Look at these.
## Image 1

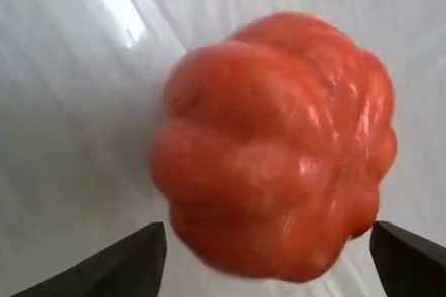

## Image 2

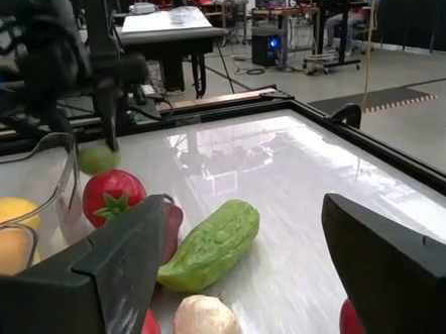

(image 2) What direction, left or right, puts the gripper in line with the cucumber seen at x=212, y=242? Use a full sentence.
To line up with the cucumber seen at x=212, y=242, the gripper must shift left.
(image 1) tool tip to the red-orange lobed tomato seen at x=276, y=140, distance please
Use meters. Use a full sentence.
Distance from the claw tips to the red-orange lobed tomato seen at x=276, y=140 is estimated at 0.043 meters.
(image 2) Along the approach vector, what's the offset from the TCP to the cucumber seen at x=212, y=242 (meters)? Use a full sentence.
Projected onto the approach axis, the distance from the fingertips to the cucumber seen at x=212, y=242 comes to 0.127 meters.
